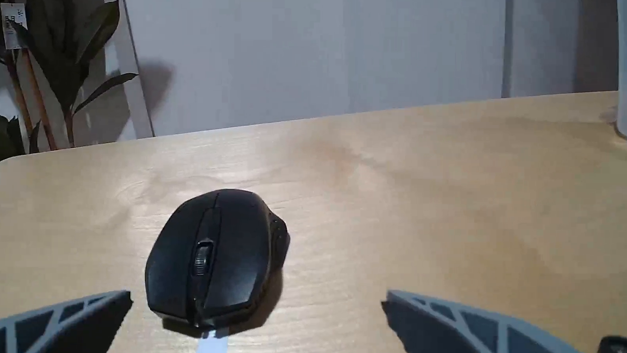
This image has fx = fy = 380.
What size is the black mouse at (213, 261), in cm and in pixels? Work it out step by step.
Physical size ≈ 8.1 cm
Endpoints: (176, 325), (254, 192)
Apparent size = √((254 − 176)² + (325 − 192)²) = 154 px
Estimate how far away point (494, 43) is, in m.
1.226
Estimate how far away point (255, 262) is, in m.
0.177
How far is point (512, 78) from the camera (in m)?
1.468
